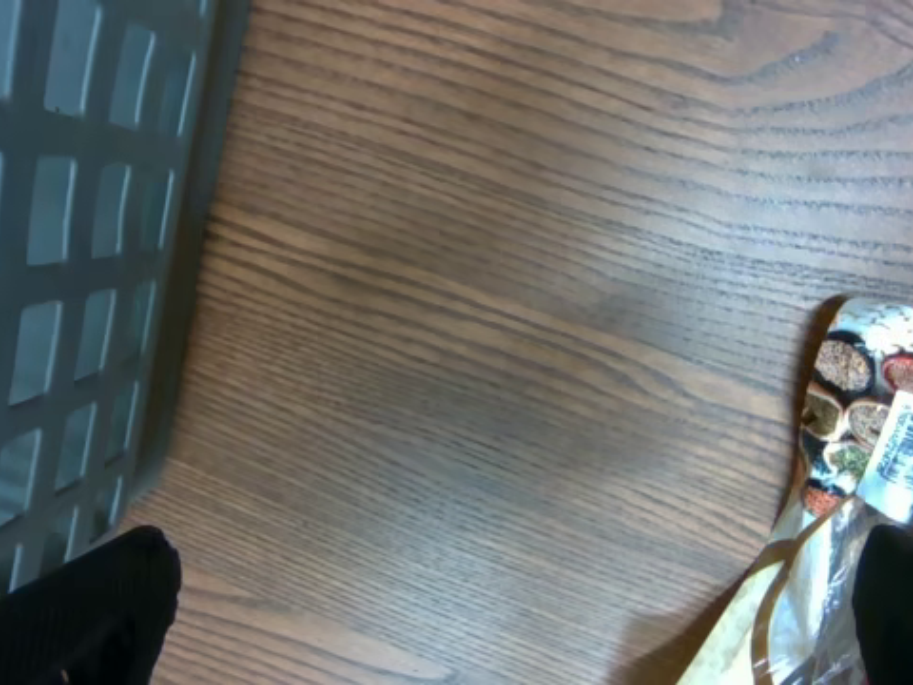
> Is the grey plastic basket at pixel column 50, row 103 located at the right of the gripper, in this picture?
No.
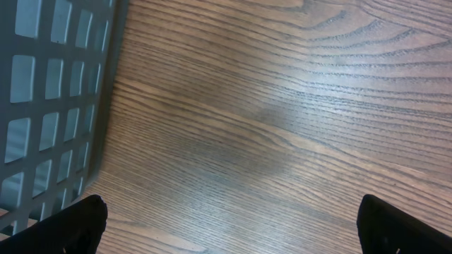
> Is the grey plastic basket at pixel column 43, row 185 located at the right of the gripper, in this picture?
No.
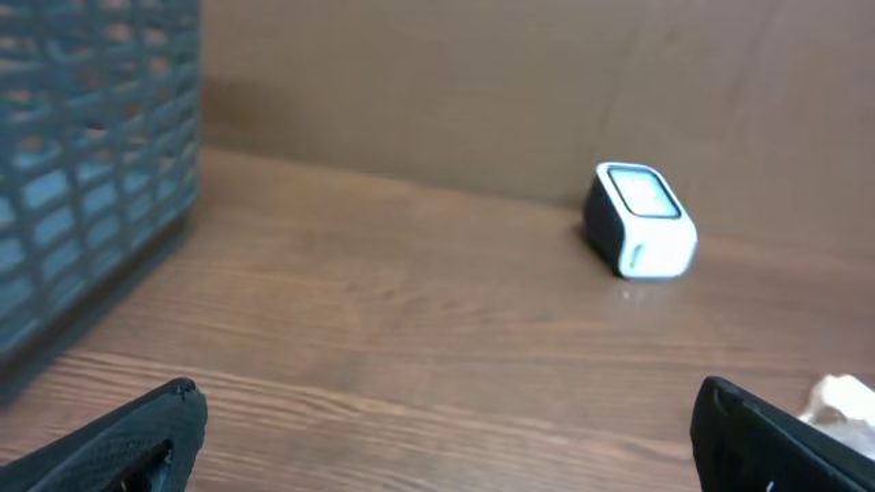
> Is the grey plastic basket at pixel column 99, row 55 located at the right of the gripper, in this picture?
No.
